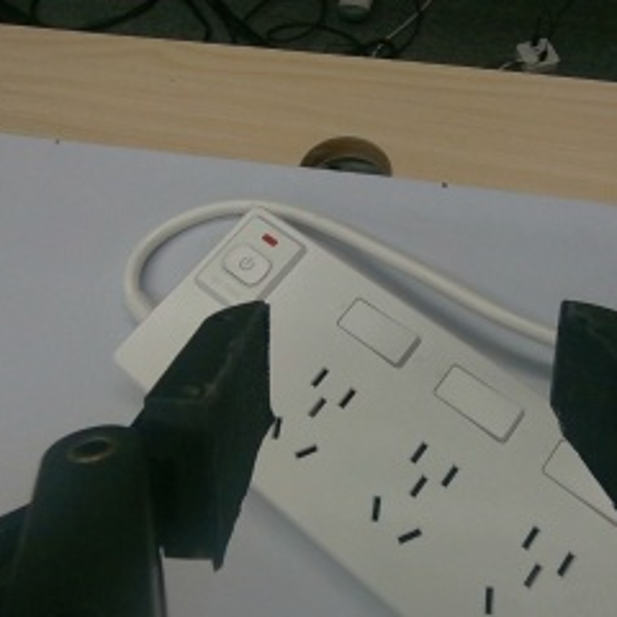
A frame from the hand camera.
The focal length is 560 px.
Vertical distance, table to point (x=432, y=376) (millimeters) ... 26
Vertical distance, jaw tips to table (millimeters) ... 114
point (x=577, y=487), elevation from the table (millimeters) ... 26
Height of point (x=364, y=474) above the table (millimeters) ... 25
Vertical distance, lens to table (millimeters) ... 220
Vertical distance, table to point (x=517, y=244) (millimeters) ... 0
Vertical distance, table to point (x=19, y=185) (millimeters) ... 0
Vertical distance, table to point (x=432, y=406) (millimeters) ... 25
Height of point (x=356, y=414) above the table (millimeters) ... 25
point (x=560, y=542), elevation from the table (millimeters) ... 25
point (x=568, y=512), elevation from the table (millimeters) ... 25
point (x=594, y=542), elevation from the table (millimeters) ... 25
